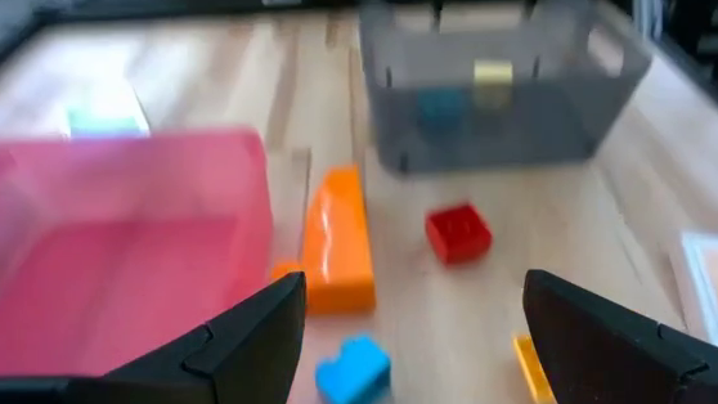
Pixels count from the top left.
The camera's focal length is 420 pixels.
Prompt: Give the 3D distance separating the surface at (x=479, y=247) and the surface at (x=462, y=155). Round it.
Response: 8 cm.

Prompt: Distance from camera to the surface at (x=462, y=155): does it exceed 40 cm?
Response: No.

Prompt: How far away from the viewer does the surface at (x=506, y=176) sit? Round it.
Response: 31 cm.

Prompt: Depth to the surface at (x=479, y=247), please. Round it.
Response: 25 cm.

